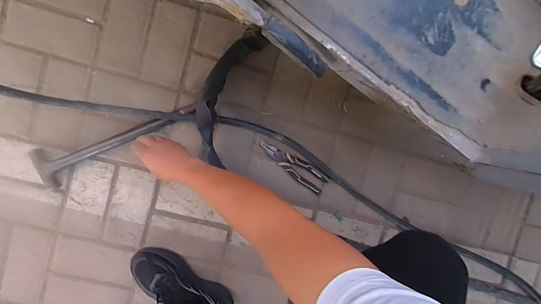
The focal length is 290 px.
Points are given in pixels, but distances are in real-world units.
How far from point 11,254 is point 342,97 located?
87.5 centimetres

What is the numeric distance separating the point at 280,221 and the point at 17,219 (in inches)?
26.25

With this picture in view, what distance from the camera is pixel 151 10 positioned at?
0.656 m

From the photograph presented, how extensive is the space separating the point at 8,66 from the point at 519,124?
1.007 m

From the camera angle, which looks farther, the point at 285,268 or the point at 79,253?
the point at 79,253

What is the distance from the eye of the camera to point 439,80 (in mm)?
435

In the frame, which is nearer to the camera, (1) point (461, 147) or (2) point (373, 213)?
(1) point (461, 147)

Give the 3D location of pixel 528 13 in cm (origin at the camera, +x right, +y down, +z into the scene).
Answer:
(39.7, -21.3, 44.4)

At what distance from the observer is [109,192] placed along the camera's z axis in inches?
26.89

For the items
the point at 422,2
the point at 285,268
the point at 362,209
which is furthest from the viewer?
the point at 362,209

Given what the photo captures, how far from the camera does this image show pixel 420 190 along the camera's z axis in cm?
79.1

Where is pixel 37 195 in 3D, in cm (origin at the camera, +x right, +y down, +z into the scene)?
(-53.4, 10.0, 66.2)

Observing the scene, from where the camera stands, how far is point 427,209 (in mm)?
761

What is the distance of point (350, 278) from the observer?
0.931 feet

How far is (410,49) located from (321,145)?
1.097ft

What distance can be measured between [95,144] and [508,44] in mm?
816

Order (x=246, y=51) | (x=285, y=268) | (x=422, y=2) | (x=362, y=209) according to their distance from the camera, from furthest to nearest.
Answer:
(x=362, y=209), (x=246, y=51), (x=422, y=2), (x=285, y=268)

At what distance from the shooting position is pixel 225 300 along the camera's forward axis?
0.693 metres

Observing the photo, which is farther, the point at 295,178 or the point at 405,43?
the point at 295,178

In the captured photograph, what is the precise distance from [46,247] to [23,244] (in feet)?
0.170

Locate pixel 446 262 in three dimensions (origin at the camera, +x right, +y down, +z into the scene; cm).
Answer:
(29.3, 18.4, 47.9)

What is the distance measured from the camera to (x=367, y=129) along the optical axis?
2.360 ft

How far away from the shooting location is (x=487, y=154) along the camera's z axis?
1.452 feet
